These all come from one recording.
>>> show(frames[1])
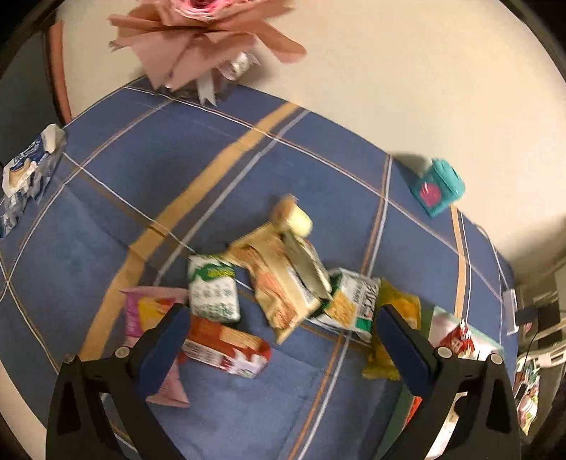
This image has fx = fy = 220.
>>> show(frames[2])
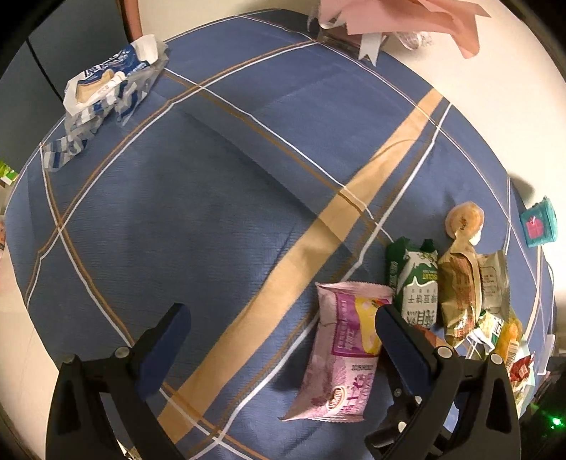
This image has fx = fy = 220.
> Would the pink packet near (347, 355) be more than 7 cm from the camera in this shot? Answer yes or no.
yes
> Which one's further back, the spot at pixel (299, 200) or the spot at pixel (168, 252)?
the spot at pixel (299, 200)
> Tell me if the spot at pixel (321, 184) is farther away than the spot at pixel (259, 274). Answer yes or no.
yes
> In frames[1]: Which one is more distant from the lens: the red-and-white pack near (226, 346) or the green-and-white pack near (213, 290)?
the green-and-white pack
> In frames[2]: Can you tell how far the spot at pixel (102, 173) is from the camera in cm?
15.6 cm
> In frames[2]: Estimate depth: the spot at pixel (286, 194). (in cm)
17.0 cm
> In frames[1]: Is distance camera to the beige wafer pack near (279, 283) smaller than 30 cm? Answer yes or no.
yes
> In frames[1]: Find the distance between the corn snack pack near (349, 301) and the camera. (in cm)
20.0 cm
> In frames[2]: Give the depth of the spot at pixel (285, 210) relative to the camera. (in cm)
16.6 cm
